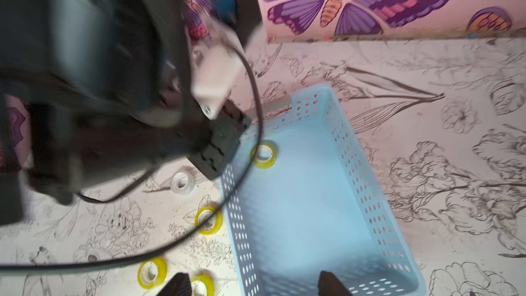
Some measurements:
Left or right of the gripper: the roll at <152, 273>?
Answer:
left
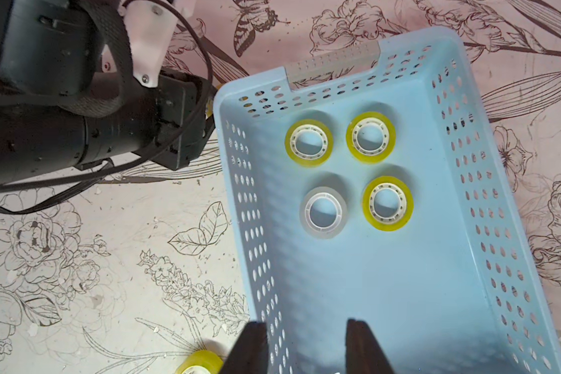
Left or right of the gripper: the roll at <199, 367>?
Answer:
left
